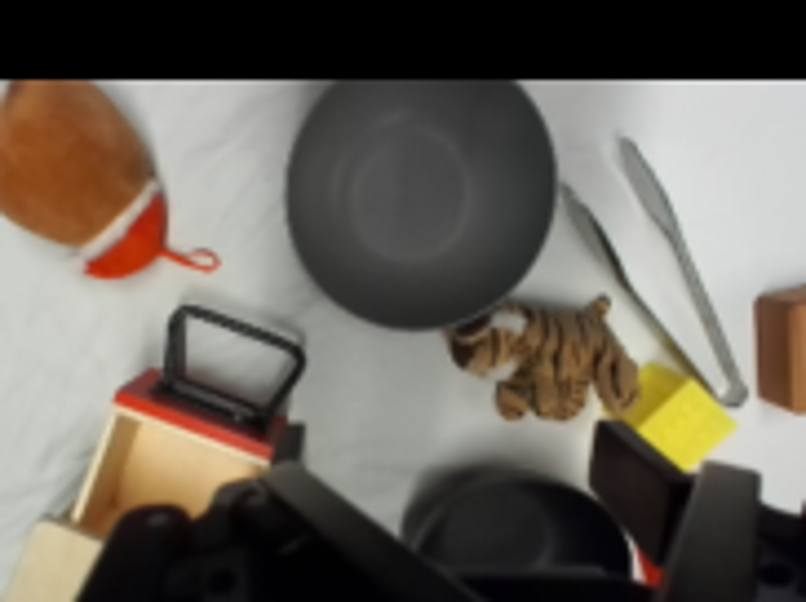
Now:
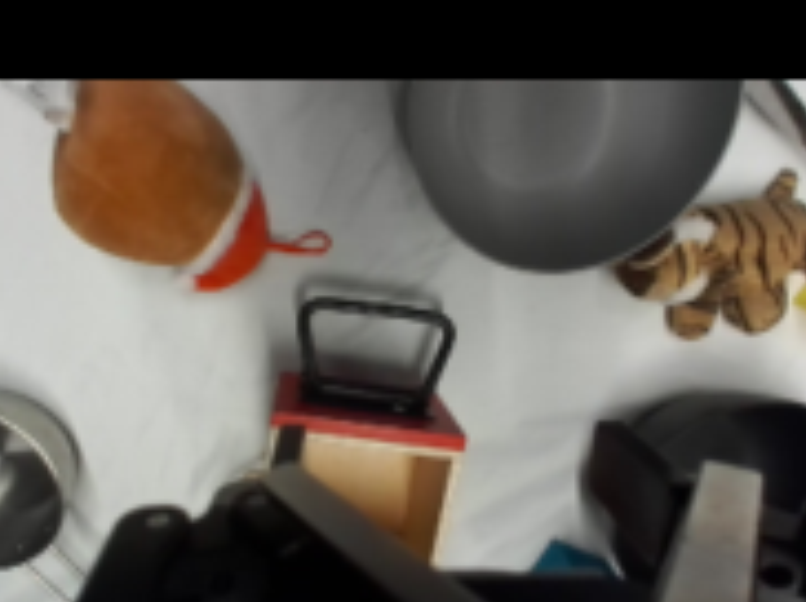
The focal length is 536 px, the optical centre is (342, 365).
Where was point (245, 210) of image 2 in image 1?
[140, 214]
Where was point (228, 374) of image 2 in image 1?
[102, 357]
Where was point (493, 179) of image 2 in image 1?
[365, 244]
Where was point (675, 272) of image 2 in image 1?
[489, 352]
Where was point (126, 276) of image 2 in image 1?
[29, 248]
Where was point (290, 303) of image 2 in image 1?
[172, 307]
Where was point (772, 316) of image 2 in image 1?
[556, 405]
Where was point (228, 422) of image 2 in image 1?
[92, 403]
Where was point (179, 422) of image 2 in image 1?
[46, 392]
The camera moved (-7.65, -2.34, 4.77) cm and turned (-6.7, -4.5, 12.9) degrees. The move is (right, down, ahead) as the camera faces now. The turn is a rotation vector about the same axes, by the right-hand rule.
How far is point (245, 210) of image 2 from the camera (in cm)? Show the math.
In image 1: (140, 214)
Lens distortion: small
With the camera's turn undone = (140, 214) rotated by (6.7, 4.5, -12.9) degrees = (145, 195)
Shift in x = 145 − 245 = -100 px
Pixels from centre = 145 − 342 = -197 px
Depth = (focal length × move right − pixels from centre × move ahead) / shift = (536 × (-7.65) − (-197) × 4.77) / (-100) = (-4100.4 − (-939.69)) / (-100) = -3160.71 / (-100) = 31.6 cm
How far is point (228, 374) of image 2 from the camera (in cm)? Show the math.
In image 1: (102, 357)
Lens distortion: small
With the camera's turn undone = (102, 357) rotated by (6.7, 4.5, -12.9) degrees = (147, 344)
Shift in x = 147 − 228 = -81 px
Pixels from centre = 147 − 342 = -195 px
Depth = (focal length × move right − pixels from centre × move ahead) / shift = (536 × (-7.65) − (-195) × 4.77) / (-81) = (-4100.4 − (-930.15)) / (-81) = -3170.25 / (-81) = 39.1 cm
